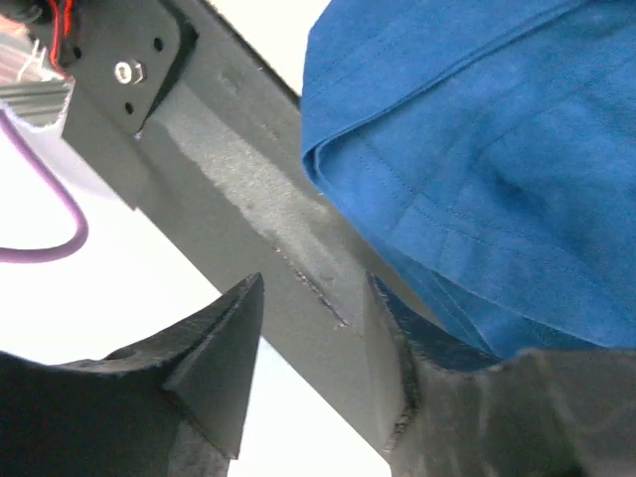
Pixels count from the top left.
The spot at pixel 303,323 closer than 46 centimeters to the lens? Reply YES or NO.
YES
Tell me the distance between the spot at pixel 264,408 and the spot at pixel 543,319.
19.8 centimeters
How far is the spot at pixel 344,119 away from the spot at pixel 478,246?
7.2 centimeters
Which sits further from the lens, the spot at pixel 344,119 or the spot at pixel 264,408?
the spot at pixel 264,408
Which is at a greater distance from the camera, the spot at pixel 478,246 or the spot at pixel 294,292?
the spot at pixel 294,292
Estimate the distance between the camera and the spot at pixel 543,319.
14.8 centimeters
The spot at pixel 556,336 — depth?
15.6 centimeters
